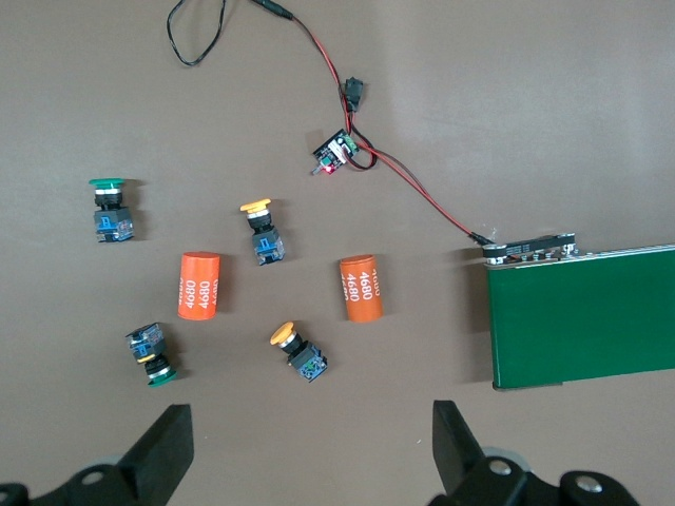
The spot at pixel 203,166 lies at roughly 20.6 inches from the camera.
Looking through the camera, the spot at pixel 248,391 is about 22.4 inches away.
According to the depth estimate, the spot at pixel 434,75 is 19.9 inches from the camera.
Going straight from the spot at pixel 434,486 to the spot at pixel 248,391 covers 11.9 inches.
